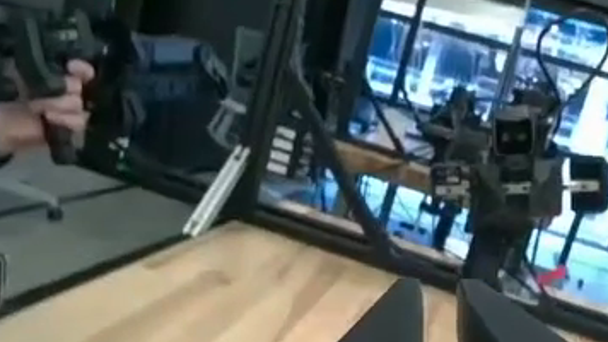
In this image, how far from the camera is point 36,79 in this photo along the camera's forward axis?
0.766m

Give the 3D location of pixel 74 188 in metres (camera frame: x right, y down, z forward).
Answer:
(-1.192, 0.103, 3.171)

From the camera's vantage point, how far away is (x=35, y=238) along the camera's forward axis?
101.17 inches

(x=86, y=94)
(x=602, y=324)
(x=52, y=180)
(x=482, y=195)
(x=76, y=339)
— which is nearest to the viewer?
(x=76, y=339)

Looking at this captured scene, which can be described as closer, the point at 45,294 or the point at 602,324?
the point at 45,294

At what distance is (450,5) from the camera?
13.809 feet

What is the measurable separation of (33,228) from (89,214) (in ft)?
1.076

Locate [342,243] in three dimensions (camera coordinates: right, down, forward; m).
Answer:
(0.056, 0.103, 0.789)

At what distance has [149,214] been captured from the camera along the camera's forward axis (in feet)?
2.553

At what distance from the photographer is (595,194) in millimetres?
537

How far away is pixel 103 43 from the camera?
0.865 metres

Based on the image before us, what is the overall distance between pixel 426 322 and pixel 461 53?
390.5cm

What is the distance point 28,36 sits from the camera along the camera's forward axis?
758mm

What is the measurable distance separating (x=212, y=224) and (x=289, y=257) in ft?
0.417

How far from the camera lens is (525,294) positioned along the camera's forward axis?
0.718m

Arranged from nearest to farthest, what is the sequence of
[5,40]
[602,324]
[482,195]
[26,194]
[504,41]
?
[482,195] → [602,324] → [5,40] → [26,194] → [504,41]

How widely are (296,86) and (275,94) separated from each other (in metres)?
0.032

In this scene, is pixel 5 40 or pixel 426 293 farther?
pixel 5 40

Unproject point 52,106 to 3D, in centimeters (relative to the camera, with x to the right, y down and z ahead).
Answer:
(-32.1, -8.1, 79.2)

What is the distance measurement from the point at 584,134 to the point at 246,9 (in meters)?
2.880

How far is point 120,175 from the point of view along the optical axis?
88.8cm

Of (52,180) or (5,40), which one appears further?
(52,180)

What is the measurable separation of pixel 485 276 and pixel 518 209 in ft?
0.620
